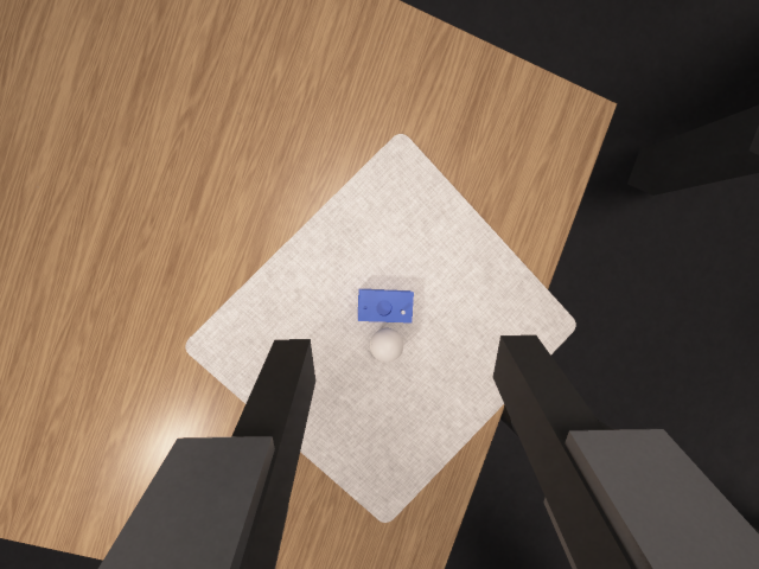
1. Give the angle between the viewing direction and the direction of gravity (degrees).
around 8 deg
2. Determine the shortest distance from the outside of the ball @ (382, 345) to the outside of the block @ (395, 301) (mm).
around 8 mm
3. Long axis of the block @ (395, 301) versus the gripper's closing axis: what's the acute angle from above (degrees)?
around 4 deg
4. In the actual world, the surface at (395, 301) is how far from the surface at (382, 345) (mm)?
around 58 mm
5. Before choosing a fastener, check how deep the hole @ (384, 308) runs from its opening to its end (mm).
around 7 mm
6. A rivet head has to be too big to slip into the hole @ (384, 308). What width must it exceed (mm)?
around 20 mm
